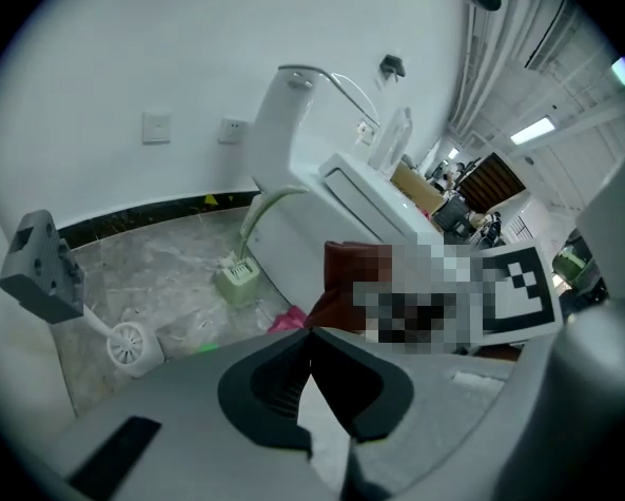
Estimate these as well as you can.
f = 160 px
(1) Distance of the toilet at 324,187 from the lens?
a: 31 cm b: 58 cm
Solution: a
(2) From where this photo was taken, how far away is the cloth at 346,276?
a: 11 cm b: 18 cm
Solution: b
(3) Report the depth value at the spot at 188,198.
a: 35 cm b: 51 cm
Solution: b
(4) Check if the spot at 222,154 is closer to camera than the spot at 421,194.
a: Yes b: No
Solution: a
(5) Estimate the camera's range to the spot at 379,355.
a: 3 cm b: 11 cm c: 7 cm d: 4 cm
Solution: c
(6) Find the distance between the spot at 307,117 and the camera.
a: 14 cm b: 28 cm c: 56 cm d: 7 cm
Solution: b
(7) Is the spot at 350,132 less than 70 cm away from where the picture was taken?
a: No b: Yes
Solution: b
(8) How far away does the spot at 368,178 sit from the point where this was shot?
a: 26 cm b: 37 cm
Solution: a
